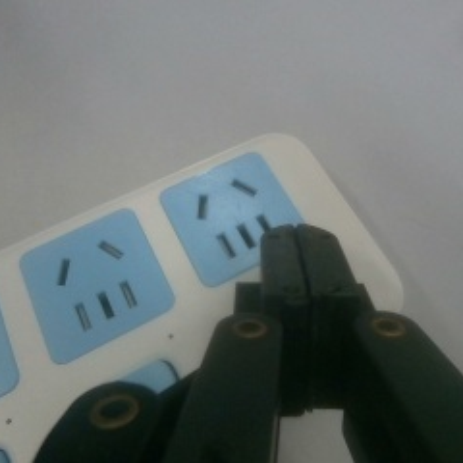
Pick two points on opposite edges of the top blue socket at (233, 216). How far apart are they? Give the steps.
Physical size ≈ 3.4 cm
Endpoints: (182, 242), (284, 191)
Size in pixels = √((284 − 182)² + (242 − 191)²) = 114 px
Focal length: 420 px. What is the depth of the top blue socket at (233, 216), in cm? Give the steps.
Distance = focal length × physical size / size in pixels = 420 × 3.4 / 114 = 12.5 cm
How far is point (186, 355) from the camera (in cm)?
10.6
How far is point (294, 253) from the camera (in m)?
0.088
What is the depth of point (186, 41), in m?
0.190
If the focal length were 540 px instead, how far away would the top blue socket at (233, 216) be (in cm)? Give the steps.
Distance = focal length × physical size / size in pixels = 540 × 3.4 / 114 = 16.1 cm
